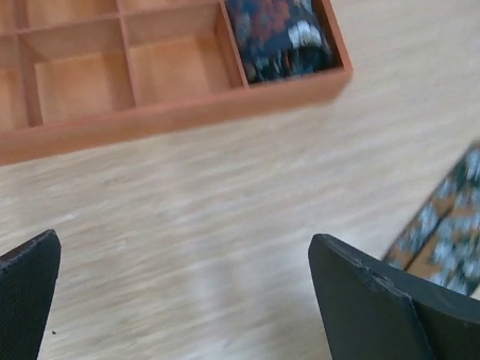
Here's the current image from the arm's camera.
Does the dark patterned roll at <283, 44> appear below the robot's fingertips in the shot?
no

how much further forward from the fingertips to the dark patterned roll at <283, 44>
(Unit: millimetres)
189

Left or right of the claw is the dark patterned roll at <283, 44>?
right

